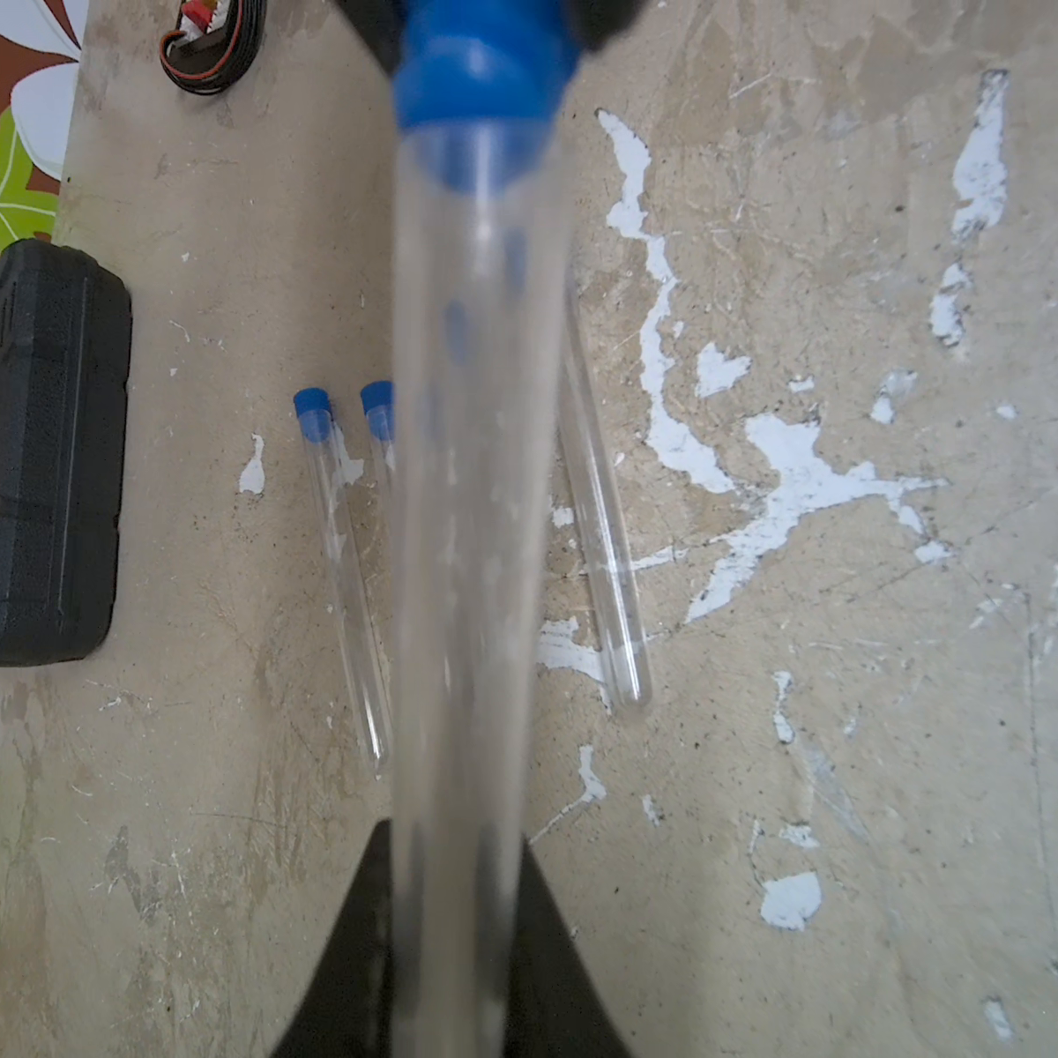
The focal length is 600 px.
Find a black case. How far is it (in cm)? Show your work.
Position in the image: (28, 457)
Endpoints: (8, 665), (49, 243)
Size in the image = sqrt((49 - 8)^2 + (665 - 243)^2) = 424 px
Actual size: about 24.0 cm
Depth = focal length * actual size / size in the image = 600 * 24.0 / 424 = 34.0 cm
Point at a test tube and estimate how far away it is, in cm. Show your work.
Position in the image: (369, 699)
Endpoints: (307, 389), (384, 774)
Size in the image = sqrt((384 - 307)^2 + (774 - 389)^2) = 393 px
Actual size: about 16.2 cm
Depth = focal length * actual size / size in the image = 600 * 16.2 / 393 = 24.7 cm
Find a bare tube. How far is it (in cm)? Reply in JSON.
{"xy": [463, 824], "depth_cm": 6.2}
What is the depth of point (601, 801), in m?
0.190
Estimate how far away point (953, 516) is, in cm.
15.0
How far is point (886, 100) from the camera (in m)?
0.169
